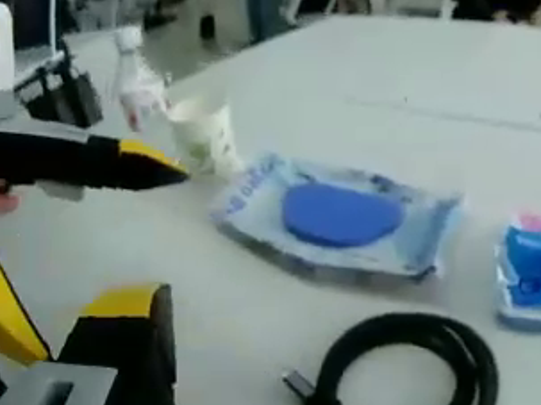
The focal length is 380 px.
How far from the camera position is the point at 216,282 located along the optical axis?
30.7 centimetres

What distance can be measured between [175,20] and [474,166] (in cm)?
532.8

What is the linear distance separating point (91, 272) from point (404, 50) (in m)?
0.69

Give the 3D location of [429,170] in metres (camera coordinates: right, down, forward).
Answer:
(0.161, -0.031, 0.361)

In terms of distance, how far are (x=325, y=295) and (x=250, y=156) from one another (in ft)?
0.77

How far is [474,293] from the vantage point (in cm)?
23.4

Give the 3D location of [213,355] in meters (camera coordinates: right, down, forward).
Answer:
(-0.046, 0.108, 0.251)

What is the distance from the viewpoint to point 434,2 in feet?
6.84

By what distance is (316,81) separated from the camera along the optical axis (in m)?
0.64

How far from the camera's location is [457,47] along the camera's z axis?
0.67 meters

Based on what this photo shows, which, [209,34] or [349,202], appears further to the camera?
[209,34]

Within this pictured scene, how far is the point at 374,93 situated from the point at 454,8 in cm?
216.4

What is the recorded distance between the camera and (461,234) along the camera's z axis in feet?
0.92

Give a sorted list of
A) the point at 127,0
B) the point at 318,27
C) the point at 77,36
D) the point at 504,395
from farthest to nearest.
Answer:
the point at 127,0, the point at 77,36, the point at 318,27, the point at 504,395

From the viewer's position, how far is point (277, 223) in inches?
13.27

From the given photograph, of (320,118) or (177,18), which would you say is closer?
(320,118)

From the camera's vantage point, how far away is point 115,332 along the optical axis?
8.8cm

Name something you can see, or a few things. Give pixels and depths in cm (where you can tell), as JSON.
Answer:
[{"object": "paper cup", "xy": [204, 134], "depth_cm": 39.0}, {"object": "blue disc", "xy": [338, 216], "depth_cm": 32.0}, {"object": "coiled black cable", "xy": [406, 389]}]
